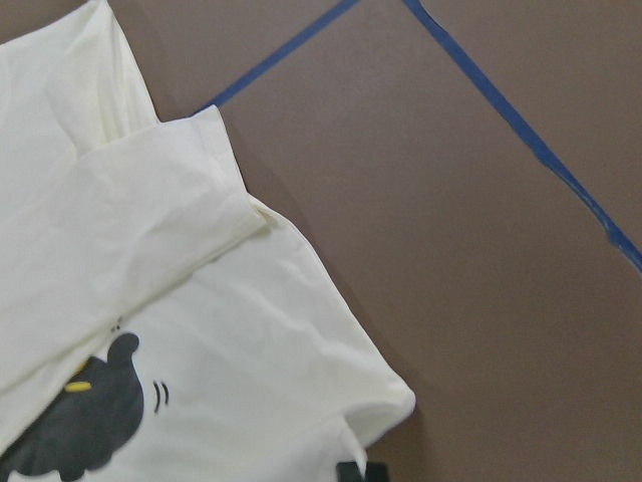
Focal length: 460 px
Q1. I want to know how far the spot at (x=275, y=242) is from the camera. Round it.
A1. 13in

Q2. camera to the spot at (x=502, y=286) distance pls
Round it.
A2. 12in

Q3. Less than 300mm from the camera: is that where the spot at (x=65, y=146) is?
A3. No

